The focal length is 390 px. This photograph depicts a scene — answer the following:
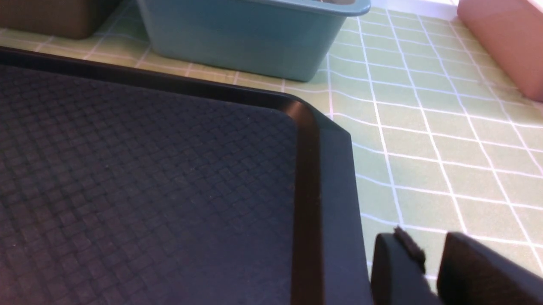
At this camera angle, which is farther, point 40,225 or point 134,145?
point 134,145

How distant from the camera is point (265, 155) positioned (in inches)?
12.39

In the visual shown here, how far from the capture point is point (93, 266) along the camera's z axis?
229mm

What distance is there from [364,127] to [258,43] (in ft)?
0.425

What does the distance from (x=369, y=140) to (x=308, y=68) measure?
0.334ft

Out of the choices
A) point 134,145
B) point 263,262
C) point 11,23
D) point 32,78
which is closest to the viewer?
point 263,262

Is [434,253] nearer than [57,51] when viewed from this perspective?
Yes

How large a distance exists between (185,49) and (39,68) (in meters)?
0.131

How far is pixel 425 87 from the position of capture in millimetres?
438

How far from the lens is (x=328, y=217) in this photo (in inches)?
9.62

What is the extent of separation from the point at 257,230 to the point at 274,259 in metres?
0.024

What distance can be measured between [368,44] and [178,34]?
248 millimetres

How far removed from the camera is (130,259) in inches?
9.25

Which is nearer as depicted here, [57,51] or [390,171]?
[390,171]

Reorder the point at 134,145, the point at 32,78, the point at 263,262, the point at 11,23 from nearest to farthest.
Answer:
1. the point at 263,262
2. the point at 134,145
3. the point at 32,78
4. the point at 11,23

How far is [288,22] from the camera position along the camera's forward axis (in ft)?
1.147

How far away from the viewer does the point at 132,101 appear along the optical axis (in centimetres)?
34.5

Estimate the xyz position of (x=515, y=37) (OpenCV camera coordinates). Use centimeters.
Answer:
(29.3, -13.8, 46.4)

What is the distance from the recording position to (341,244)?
231mm

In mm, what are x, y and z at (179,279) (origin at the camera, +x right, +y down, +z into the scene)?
(-54, 75, 229)

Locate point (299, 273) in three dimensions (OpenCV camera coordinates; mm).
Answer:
(17, 73, 234)

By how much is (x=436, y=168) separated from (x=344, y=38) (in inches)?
9.57

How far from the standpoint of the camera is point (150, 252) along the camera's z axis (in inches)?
9.44
